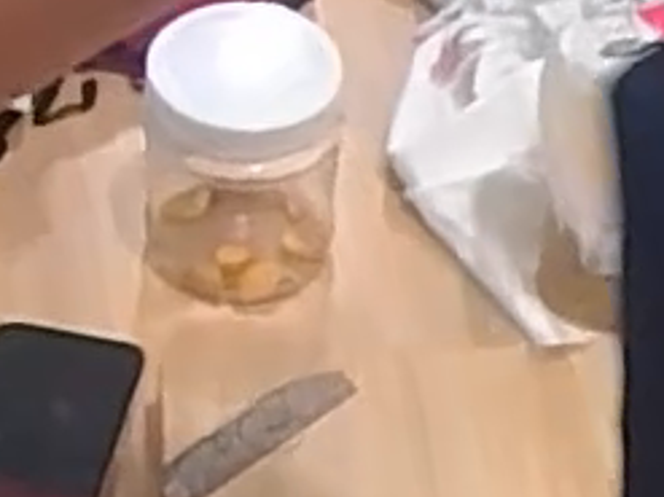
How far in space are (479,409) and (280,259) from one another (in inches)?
5.92

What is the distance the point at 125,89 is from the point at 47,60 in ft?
1.582

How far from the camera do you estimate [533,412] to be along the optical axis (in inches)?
27.05

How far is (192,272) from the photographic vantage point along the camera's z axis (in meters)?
0.772

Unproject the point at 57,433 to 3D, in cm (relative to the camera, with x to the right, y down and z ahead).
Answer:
(-12.5, 8.5, 69.3)

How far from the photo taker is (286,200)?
0.812 metres

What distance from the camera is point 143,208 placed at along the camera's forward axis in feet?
2.622

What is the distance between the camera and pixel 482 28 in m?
0.902

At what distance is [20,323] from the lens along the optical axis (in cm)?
73.2

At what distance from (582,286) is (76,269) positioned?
0.261m

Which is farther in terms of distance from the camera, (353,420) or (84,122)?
(84,122)

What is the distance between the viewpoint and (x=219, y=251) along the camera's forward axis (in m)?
0.772

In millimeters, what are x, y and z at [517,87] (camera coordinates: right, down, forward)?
(102, -89, 840)

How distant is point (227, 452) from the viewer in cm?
65.4

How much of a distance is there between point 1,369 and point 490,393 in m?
0.228

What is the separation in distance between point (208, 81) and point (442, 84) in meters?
0.199

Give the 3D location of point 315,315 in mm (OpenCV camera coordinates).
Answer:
(-8, 34, 774)

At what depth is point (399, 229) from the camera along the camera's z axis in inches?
32.53

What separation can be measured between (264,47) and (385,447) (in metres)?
0.200
